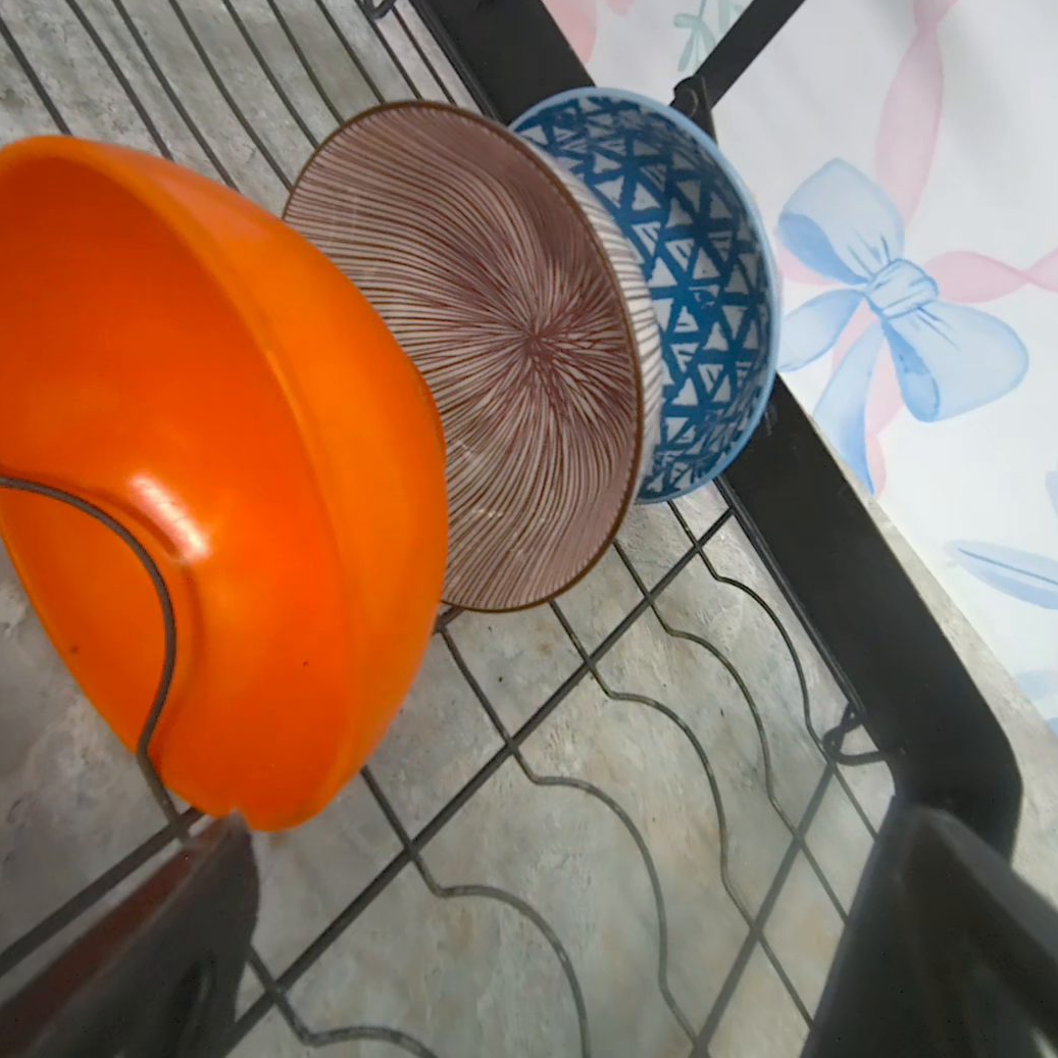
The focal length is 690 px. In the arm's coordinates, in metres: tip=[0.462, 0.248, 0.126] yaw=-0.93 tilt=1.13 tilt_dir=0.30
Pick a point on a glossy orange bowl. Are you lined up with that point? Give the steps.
Glossy orange bowl: at (164, 443)
Going straight down, the gripper lands at: (321, 885)
Error right in the image ≈ -0.061 m
Error up in the image ≈ 0.073 m
Image right, in the arm's axes = (cos(yaw), sin(yaw)) = (cos(-0.93), sin(-0.93)) = (0.598, -0.802)
Image up, in the arm's axes = (-sin(yaw), cos(yaw)) = (0.802, 0.598)
Move = error right * image right + error up * image up = -0.061 * (0.598, -0.802) + 0.073 * (0.802, 0.598) = (0.022, 0.093) m
Target = tip + move = (0.462, 0.248) + (0.022, 0.093) = (0.484, 0.341) m
Distance to move = sqrt(0.022^2 + 0.093^2) = 0.096 m
Lined up (within 0.02 m)? 0.096 >= 0.02, so no
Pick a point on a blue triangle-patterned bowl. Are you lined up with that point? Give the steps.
Blue triangle-patterned bowl: at (700, 274)
Going straight down, the gripper lands at: (321, 885)
Error right in the image ≈ 0.044 m
Error up in the image ≈ 0.133 m
Image right, in the arm's axes = (cos(yaw), sin(yaw)) = (cos(-0.93), sin(-0.93)) = (0.598, -0.802)
Image up, in the arm's axes = (-sin(yaw), cos(yaw)) = (0.802, 0.598)
Move = error right * image right + error up * image up = 0.044 * (0.598, -0.802) + 0.133 * (0.802, 0.598) = (0.133, 0.044) m
Target = tip + move = (0.462, 0.248) + (0.133, 0.044) = (0.595, 0.292) m
Distance to move = sqrt(0.133^2 + 0.044^2) = 0.140 m
Lined up (within 0.02 m)? 0.140 >= 0.02, so no
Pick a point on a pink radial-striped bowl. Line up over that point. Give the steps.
Pink radial-striped bowl: at (494, 348)
Going straight down, the gripper lands at: (321, 885)
Error right in the image ≈ 0.010 m
Error up in the image ≈ 0.131 m
Image right, in the arm's axes = (cos(yaw), sin(yaw)) = (cos(-0.93), sin(-0.93)) = (0.598, -0.802)
Image up, in the arm's axes = (-sin(yaw), cos(yaw)) = (0.802, 0.598)
Move = error right * image right + error up * image up = 0.010 * (0.598, -0.802) + 0.131 * (0.802, 0.598) = (0.111, 0.070) m
Target = tip + move = (0.462, 0.248) + (0.111, 0.070) = (0.573, 0.318) m
Distance to move = sqrt(0.111^2 + 0.070^2) = 0.131 m
Lined up to begin with (within 0.02 m)? 0.131 >= 0.02, so no
